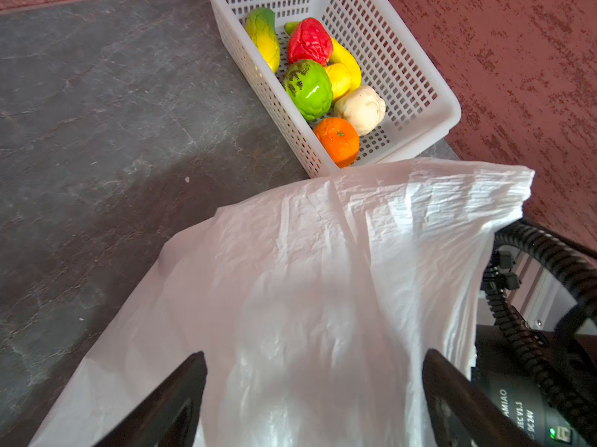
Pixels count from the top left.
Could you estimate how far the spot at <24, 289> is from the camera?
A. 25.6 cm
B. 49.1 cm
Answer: A. 25.6 cm
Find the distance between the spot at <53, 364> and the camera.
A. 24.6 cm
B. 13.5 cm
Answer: A. 24.6 cm
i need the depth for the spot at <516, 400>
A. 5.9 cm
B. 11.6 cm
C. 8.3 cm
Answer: B. 11.6 cm
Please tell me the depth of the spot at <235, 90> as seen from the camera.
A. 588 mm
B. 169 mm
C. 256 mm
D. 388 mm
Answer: D. 388 mm
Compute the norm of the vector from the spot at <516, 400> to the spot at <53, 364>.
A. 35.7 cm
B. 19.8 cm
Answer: A. 35.7 cm
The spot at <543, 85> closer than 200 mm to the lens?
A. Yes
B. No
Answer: B. No
